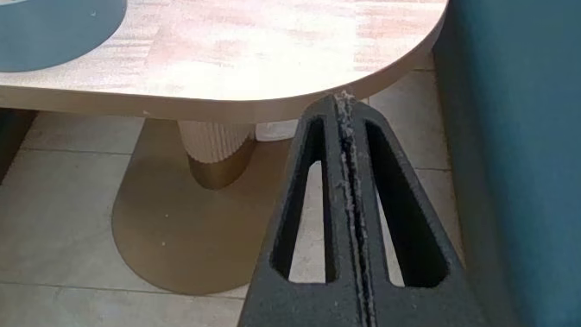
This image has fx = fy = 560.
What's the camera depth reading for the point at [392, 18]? Somewhere near 34.3 centimeters.
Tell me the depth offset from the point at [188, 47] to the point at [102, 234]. Around 73.2 centimeters deeper.
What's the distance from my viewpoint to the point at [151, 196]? Roughly 112.4 centimeters from the viewpoint.
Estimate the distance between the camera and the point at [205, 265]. Its depth is about 102.3 centimeters.
